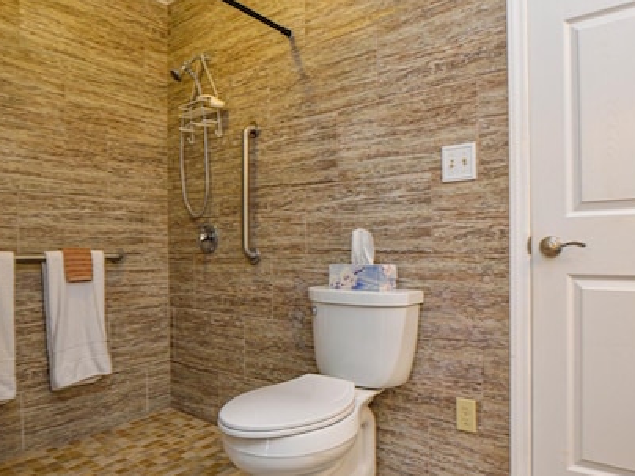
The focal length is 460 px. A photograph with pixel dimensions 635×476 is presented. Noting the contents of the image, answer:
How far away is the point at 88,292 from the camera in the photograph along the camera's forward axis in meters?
2.27

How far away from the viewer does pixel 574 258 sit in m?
1.32

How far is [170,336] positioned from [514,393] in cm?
190

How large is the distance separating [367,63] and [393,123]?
272mm

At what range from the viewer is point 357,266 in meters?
1.64

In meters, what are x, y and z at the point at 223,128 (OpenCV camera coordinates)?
(-0.45, -0.54, 2.35)

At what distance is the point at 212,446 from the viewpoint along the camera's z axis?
6.93 ft

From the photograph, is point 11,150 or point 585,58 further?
point 11,150

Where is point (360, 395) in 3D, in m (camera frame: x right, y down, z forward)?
(0.15, 0.52, 1.50)

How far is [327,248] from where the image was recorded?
1.90 metres

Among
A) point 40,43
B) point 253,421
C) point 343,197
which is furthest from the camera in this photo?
point 40,43

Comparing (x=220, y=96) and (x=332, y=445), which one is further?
(x=220, y=96)

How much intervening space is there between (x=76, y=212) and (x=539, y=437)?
2199 mm

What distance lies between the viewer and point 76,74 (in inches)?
92.3

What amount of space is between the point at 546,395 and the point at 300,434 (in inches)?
29.9

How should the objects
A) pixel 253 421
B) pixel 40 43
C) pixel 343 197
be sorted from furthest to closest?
pixel 40 43 > pixel 343 197 > pixel 253 421

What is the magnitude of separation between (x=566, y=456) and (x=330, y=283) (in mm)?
932

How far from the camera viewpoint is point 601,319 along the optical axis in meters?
1.27

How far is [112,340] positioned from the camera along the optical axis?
2.44 meters

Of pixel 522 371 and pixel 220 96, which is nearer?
pixel 522 371

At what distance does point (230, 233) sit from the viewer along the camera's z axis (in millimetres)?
2317

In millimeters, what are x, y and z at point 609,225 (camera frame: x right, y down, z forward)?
(832, -35, 1260)

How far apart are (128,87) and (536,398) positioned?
2.39 meters
